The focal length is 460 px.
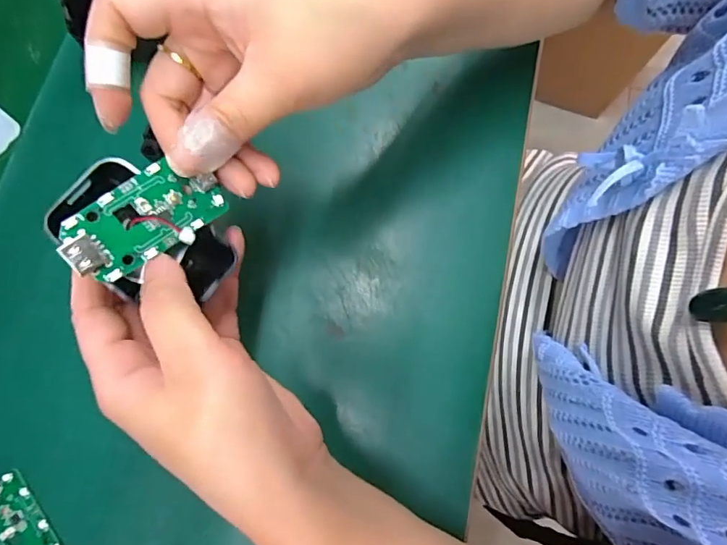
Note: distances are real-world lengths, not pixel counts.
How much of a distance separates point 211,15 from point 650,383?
233mm

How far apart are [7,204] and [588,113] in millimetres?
1262

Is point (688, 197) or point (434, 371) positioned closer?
point (688, 197)

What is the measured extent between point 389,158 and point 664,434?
242mm

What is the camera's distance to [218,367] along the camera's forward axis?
0.527 feet

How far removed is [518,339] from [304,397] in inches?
6.42

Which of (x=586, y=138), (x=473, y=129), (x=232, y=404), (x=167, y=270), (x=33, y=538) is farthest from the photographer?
(x=586, y=138)

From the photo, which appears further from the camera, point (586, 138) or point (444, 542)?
point (586, 138)

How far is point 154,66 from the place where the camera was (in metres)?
0.19

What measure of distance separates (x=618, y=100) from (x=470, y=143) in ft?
3.30

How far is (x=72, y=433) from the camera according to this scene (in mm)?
277

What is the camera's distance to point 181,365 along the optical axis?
0.16m

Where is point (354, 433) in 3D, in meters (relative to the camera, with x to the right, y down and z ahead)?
(-0.006, 0.101, 0.290)

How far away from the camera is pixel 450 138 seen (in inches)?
13.36

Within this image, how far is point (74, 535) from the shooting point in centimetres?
26.3

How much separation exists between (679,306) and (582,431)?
0.247 ft

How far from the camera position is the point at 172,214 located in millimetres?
188

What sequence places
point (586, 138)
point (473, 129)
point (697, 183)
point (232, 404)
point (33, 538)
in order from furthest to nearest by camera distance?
point (586, 138), point (473, 129), point (33, 538), point (697, 183), point (232, 404)

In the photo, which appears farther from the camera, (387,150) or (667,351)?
(387,150)

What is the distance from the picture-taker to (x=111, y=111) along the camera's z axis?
176 mm

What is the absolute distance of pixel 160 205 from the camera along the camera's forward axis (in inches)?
7.32

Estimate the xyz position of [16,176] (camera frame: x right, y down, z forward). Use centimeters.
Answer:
(-23.6, -6.5, 30.7)

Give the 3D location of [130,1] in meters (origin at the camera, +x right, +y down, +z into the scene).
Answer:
(-0.084, -0.098, 0.164)
